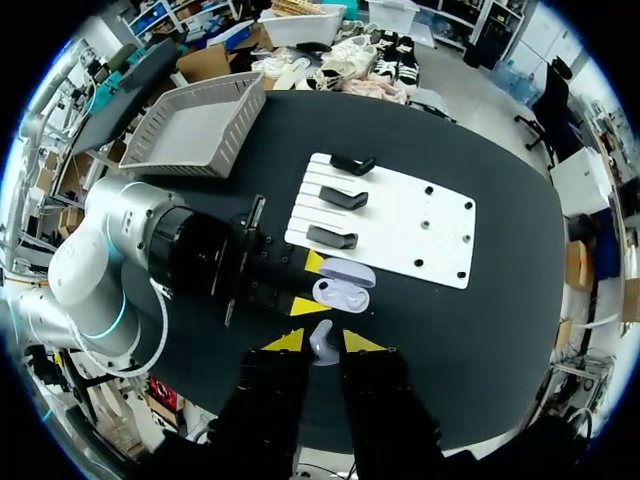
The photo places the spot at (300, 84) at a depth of 59.3 centimetres.
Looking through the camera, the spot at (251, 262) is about 18.9 centimetres away.
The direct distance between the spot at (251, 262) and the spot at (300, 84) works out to 74.2 centimetres.
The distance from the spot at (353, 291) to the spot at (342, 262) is 2.7 centimetres.
